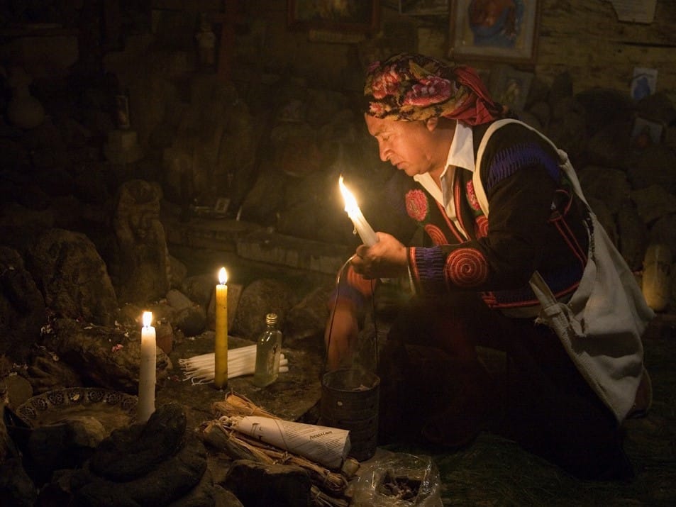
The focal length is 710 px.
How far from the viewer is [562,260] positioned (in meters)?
3.47

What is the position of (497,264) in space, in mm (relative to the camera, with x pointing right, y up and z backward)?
(712, -51, -3154)

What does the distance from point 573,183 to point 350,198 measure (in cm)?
116

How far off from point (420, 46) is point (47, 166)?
12.3ft

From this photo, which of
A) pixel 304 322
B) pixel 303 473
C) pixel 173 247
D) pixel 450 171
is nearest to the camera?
pixel 303 473

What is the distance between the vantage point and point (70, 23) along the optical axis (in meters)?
7.17

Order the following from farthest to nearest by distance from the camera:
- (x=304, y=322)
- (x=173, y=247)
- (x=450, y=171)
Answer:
(x=173, y=247), (x=304, y=322), (x=450, y=171)

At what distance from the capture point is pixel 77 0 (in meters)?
7.17

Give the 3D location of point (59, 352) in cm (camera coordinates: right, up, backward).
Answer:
(-147, -52, -374)

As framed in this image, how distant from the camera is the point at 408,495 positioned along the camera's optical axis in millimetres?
3111

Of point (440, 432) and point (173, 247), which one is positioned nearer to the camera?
point (440, 432)

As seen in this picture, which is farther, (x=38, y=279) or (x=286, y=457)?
(x=38, y=279)

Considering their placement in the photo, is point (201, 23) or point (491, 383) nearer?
point (491, 383)

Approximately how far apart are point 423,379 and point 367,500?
105cm

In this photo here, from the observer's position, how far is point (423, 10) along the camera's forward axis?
269 inches

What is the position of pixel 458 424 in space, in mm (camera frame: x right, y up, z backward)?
(626, -888, -3674)

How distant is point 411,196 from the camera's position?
12.5 ft

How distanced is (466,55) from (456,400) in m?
4.15

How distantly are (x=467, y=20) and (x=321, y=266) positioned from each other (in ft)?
9.70

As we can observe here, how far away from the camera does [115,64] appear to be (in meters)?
7.12

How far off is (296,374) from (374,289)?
70cm

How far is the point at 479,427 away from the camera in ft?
12.3

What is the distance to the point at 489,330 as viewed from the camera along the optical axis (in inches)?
147
